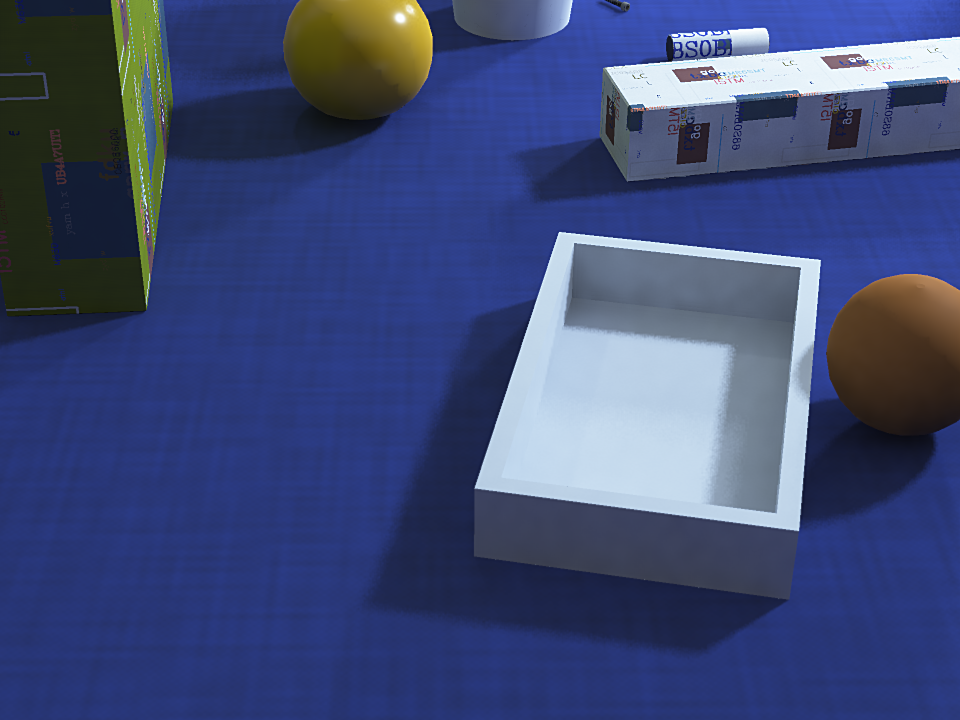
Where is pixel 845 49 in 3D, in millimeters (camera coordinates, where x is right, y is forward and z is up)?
(169, 818, 144)

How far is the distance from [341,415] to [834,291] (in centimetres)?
21.1

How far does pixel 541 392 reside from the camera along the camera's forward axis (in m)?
0.638

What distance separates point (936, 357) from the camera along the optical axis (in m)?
0.592

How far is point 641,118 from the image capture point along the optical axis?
767 mm

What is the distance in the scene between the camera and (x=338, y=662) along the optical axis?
1.743 feet

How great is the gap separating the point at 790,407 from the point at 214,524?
0.196m

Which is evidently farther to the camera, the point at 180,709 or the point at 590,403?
the point at 590,403

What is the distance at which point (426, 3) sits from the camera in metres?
0.950

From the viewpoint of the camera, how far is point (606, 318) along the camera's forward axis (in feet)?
2.250

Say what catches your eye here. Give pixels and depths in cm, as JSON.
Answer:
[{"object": "tray", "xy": [656, 417], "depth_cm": 63.2}]

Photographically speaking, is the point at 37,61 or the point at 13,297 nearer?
the point at 37,61

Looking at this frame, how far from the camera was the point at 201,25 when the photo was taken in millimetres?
923

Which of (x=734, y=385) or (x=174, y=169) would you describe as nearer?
(x=734, y=385)

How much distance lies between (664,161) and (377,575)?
0.291 metres

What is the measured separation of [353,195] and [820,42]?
0.285 meters

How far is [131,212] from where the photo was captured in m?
0.667

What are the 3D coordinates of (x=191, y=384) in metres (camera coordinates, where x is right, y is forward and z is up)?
(-0.106, 0.652, -0.009)
